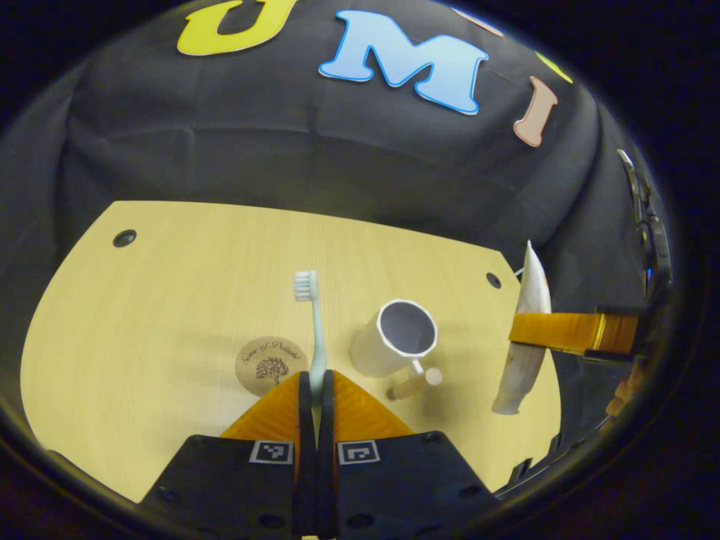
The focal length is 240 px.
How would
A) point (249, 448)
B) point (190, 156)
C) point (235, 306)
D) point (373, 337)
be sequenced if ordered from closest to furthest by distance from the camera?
1. point (249, 448)
2. point (373, 337)
3. point (235, 306)
4. point (190, 156)

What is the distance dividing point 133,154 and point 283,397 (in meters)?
0.911

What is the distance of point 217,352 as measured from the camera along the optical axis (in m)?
0.291

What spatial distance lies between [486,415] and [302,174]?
0.830 meters

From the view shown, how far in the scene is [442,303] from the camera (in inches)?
21.57

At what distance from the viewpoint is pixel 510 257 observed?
0.965m

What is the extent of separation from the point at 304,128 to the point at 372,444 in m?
0.695

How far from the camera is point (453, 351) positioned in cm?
45.9

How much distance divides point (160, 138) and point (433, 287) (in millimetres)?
939

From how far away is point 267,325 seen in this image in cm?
36.0

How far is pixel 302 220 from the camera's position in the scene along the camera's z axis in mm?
604

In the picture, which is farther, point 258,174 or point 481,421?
point 258,174

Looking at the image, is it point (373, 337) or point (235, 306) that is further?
point (235, 306)

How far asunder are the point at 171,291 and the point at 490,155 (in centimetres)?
94.5

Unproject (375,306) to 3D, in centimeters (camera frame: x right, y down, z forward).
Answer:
(3.2, 8.2, 47.0)

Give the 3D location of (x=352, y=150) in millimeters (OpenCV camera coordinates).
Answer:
(-5, -375, 584)

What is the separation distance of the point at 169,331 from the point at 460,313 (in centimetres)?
61.5

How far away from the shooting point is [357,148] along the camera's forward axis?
0.582 m

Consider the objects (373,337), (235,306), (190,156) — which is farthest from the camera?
(190,156)

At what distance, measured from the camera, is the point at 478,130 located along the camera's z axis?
0.538 metres

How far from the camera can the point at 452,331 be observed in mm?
498

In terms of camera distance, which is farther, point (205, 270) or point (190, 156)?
point (190, 156)

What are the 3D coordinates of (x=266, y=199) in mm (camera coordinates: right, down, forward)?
(-277, -247, 656)
